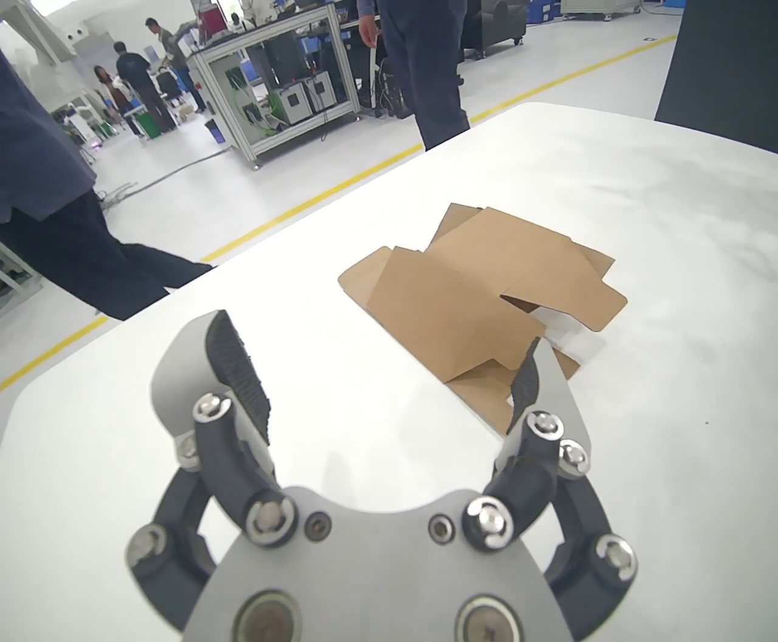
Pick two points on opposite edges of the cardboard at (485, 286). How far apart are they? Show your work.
Actual size ≈ 14.4 cm
Edges: (418, 360), (541, 226)
Size in the image = √((541 - 418)² + (360 - 226)²) = 182 px
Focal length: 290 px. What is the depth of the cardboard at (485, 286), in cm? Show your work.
Distance from the camera = focal length × actual size / size in the image = 290 × 14.4 / 182 = 22.9 cm
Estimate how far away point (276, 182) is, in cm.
231.3
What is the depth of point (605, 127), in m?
0.41
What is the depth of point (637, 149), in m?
0.36
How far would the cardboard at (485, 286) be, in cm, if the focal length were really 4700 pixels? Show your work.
Distance from the camera = focal length × actual size / size in the image = 4700 × 14.4 / 182 = 371.9 cm
